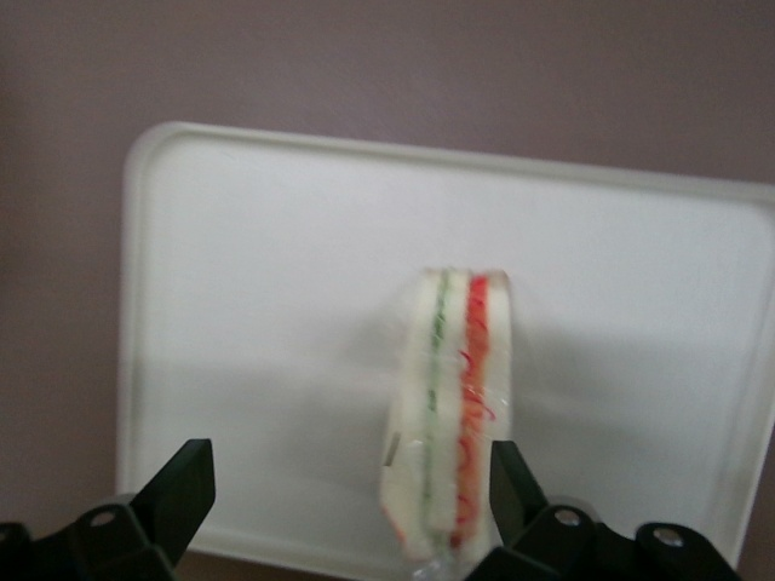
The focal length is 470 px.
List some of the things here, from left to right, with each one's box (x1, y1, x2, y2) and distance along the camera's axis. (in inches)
white plastic tray: [119, 123, 775, 579], 11.2 in
wrapped sandwich: [380, 269, 511, 562], 8.9 in

